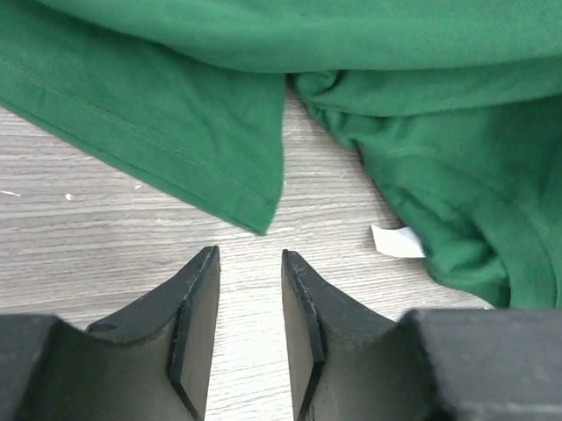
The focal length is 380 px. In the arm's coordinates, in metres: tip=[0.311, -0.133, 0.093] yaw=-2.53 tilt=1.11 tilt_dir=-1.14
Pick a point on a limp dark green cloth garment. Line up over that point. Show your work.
Limp dark green cloth garment: pixel (471, 89)
Where the gripper would land: (203, 269)
Gap right in the picture ≈ 0.134 m
Gap up in the picture ≈ 0.099 m
Picture right, in the arm's axes = (cos(yaw), sin(yaw)) = (cos(-2.53), sin(-2.53)) = (-0.819, -0.574)
Picture up, in the arm's axes = (-sin(yaw), cos(yaw)) = (0.574, -0.819)
Move = gap right × picture right + gap up × picture up = 0.134 × (-0.819, -0.574) + 0.099 × (0.574, -0.819) = (-0.053, -0.158) m
Goal = tip + move = (0.311, -0.133) + (-0.053, -0.158) = (0.258, -0.291) m
Length of the move = √((-0.053)² + (-0.158)²) = 0.167 m
Lined up to begin with (within 0.02 m)? 0.167 ≥ 0.02, so no
